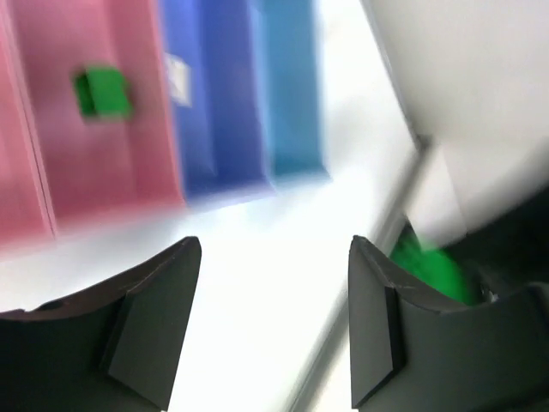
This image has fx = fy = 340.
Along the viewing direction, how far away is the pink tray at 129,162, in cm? About 25.8 centimetres.
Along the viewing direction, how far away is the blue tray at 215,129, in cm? About 29.5 centimetres.
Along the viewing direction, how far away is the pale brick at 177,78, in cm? About 28.3 centimetres.
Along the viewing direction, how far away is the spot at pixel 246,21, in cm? About 24.7 centimetres.
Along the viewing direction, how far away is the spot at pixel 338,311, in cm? About 49.9 centimetres.
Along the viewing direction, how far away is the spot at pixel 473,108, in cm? About 57.6 centimetres.
